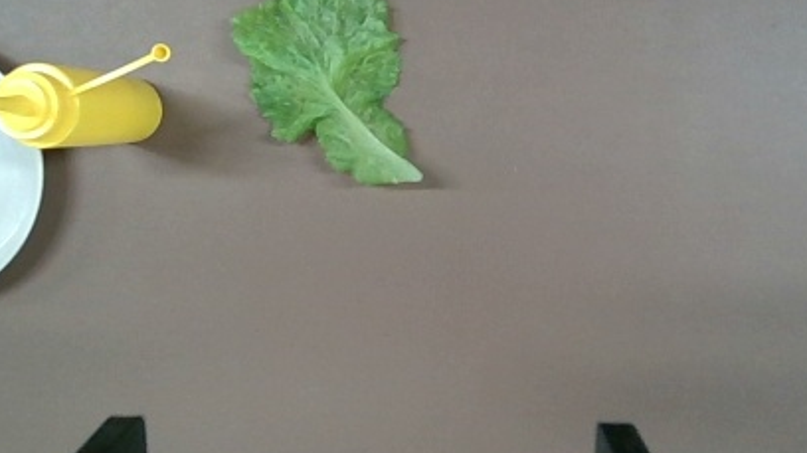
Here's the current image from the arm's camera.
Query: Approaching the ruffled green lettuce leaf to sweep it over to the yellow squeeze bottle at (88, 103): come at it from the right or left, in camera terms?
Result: right
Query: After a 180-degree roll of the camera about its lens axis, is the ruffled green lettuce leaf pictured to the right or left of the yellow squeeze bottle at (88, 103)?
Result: left
